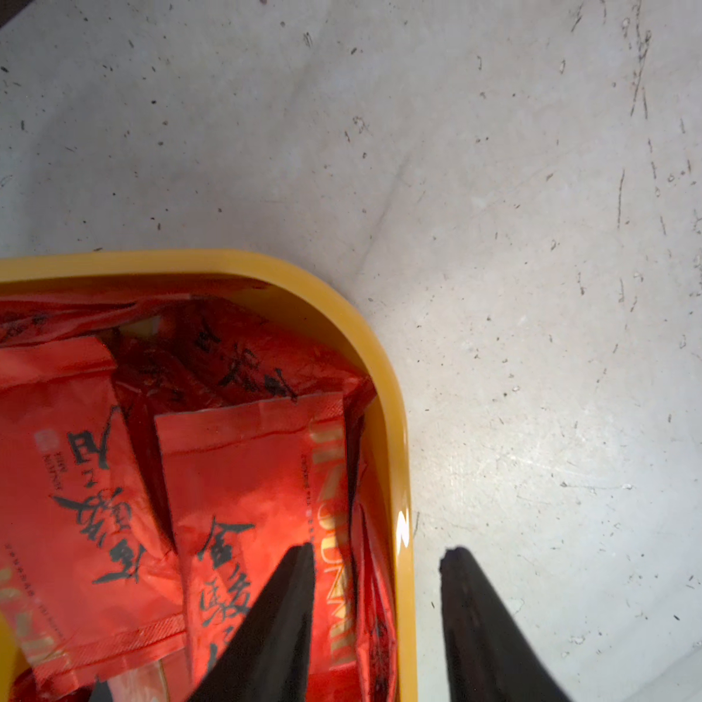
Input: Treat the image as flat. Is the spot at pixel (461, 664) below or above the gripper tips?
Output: below
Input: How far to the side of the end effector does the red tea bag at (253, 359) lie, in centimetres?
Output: left by 4.6 centimetres
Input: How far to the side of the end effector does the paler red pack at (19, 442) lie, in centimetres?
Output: left by 9.9 centimetres
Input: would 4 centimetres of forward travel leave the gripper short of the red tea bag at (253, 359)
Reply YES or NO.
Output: YES
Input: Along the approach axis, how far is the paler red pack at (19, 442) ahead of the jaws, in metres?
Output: approximately 0.022 metres
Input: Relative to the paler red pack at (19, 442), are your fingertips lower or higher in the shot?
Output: lower
